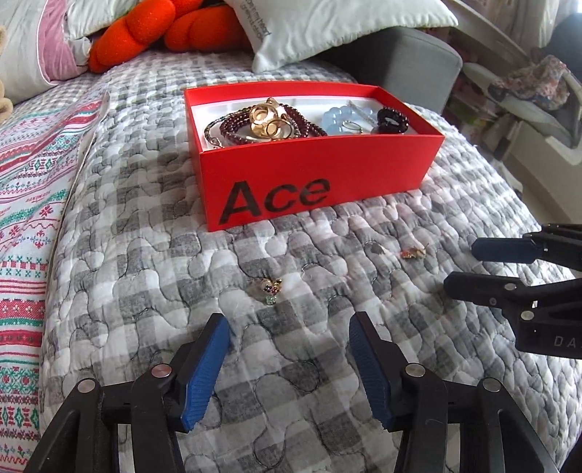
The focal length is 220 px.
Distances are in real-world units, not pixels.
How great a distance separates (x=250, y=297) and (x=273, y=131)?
0.11 metres

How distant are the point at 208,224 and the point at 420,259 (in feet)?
0.46

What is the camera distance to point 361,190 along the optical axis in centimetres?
19.1

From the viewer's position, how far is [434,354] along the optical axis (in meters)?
0.13

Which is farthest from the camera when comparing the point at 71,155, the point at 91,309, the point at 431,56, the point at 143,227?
the point at 431,56

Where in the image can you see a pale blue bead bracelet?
(335, 118)

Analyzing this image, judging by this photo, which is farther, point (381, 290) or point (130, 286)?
point (381, 290)

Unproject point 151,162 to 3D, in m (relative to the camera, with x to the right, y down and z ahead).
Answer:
(-0.118, -0.069, 0.195)

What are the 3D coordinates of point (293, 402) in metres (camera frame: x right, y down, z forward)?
(0.001, 0.070, 0.105)

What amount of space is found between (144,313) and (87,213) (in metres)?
0.10

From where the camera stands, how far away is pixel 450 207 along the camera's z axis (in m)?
0.21

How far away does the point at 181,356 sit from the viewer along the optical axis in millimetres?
82

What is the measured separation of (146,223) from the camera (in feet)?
0.51

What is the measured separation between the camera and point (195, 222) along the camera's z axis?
16.3cm

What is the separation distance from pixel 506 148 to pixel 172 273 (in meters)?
1.27

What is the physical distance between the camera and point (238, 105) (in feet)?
0.61

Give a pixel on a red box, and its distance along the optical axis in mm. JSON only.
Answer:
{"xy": [313, 171], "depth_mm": 156}

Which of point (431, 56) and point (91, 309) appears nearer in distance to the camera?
point (91, 309)

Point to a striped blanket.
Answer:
[25,174]

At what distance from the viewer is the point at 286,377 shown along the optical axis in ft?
0.37
